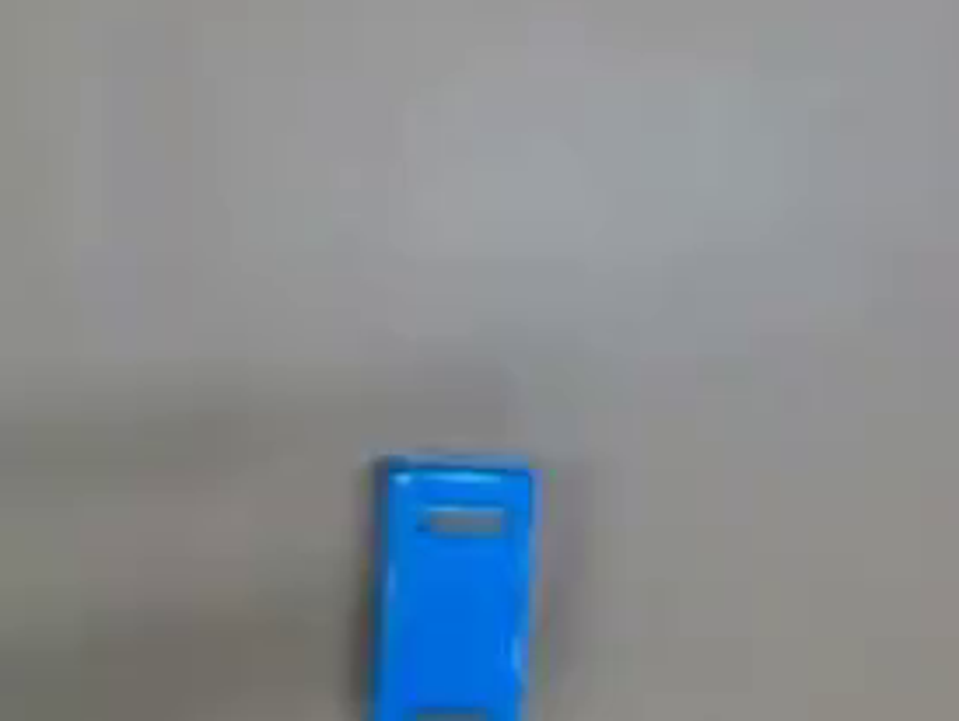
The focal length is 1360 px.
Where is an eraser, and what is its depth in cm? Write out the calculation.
Location: (453, 607)
Opposite edges: (368, 608), (532, 615)
Apparent size = sqrt((532 - 368)^2 + (615 - 608)^2) = 164 px
True size: about 5.7 cm
Depth = focal length * true size / apparent size = 1360 * 5.7 / 164 = 47.3 cm
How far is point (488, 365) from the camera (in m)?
0.506
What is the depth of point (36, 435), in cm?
48.5
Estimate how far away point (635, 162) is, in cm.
50.9
